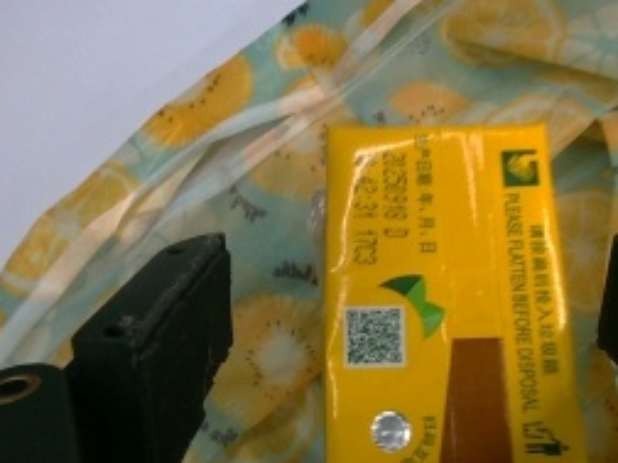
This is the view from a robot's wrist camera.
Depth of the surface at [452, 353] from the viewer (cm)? About 8.4 centimeters.
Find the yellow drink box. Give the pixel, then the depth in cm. [447, 312], 8.5 centimeters
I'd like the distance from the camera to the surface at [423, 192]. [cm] About 9.0 centimeters.
